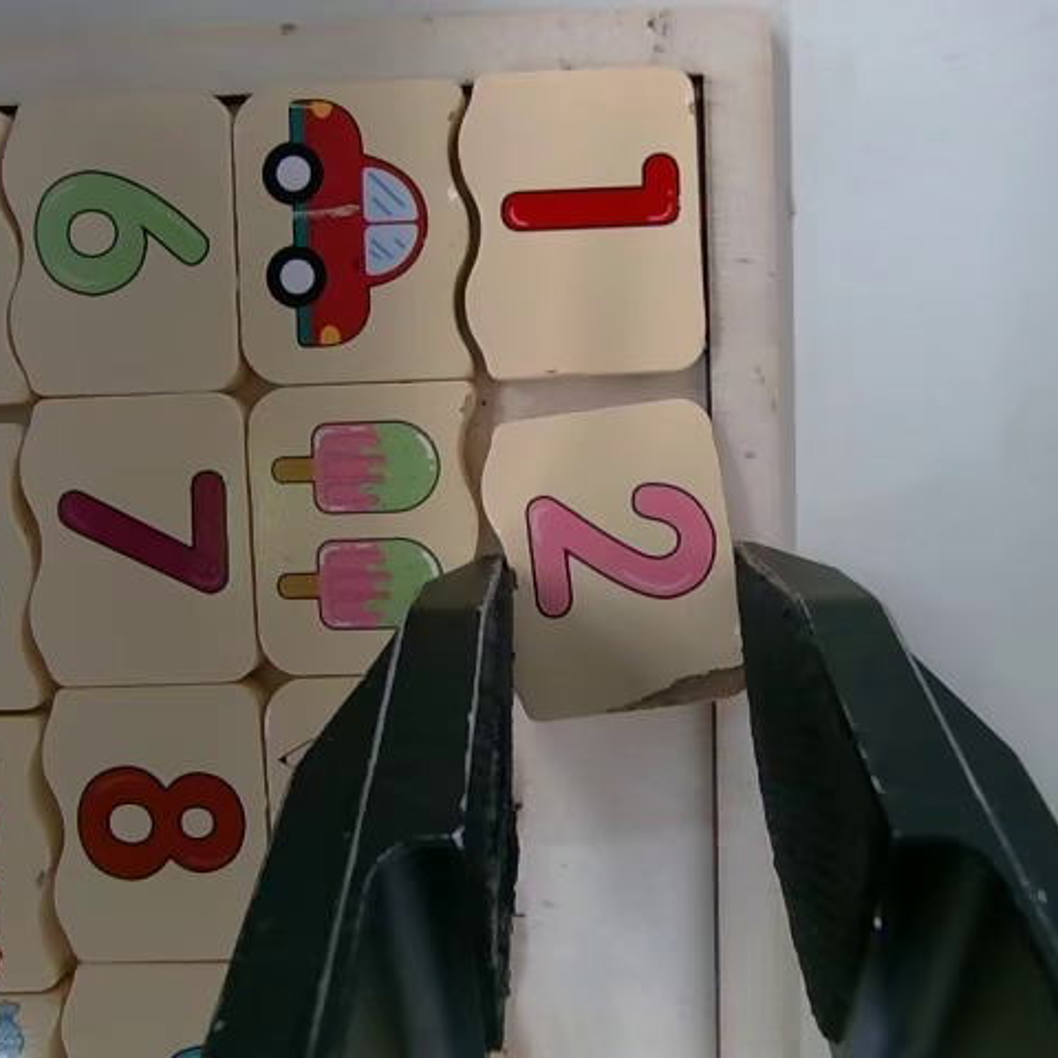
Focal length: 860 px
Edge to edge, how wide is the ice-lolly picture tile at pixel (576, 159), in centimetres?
It's about 2.6 cm across.
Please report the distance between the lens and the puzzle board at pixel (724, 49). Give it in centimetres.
10.2 cm from the camera.
